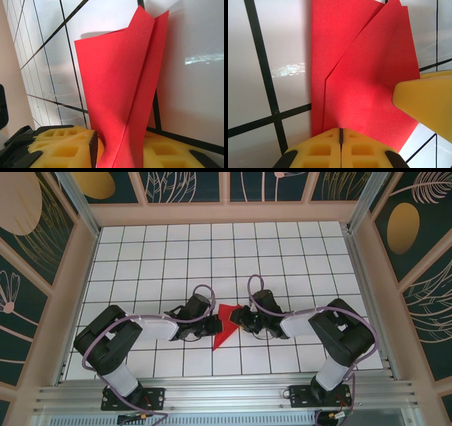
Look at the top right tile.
In the wrist camera, up or down from the end effector centerline, how far is the flat layered paper at [368, 76]?
(A) 33 mm down (B) 33 mm up

B

how far left-right is the flat layered paper at [368, 76] relative to the hand

19 mm right

From the fingertips, how far forward (along the gripper axis) is the flat layered paper at [368, 76]?
(A) 24 mm (B) 52 mm (C) 11 mm (D) 113 mm

A

